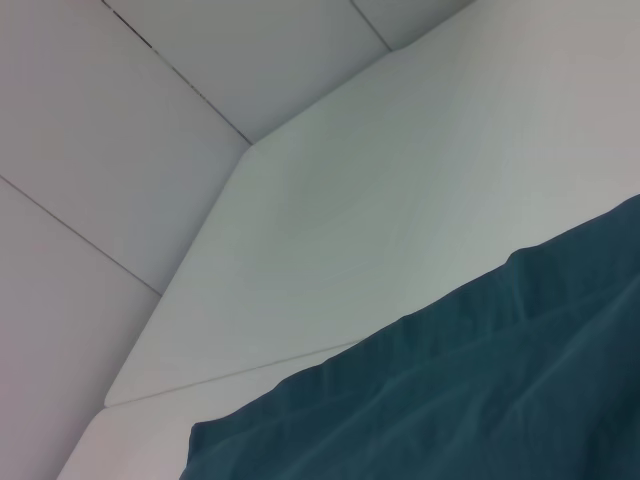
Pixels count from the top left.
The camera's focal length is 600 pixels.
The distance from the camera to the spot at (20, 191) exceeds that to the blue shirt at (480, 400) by 21.3 in.
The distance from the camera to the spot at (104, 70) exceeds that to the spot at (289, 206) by 7.8 in.
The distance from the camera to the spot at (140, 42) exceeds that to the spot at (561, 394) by 30.6 in.
